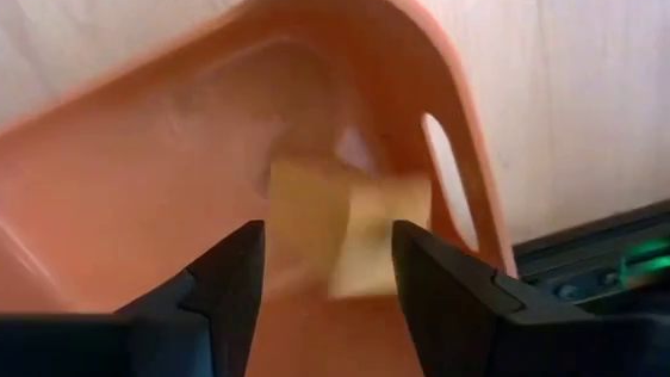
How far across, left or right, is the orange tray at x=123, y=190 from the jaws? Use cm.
Left by 9 cm.
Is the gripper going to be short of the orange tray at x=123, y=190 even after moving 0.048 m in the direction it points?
Yep.
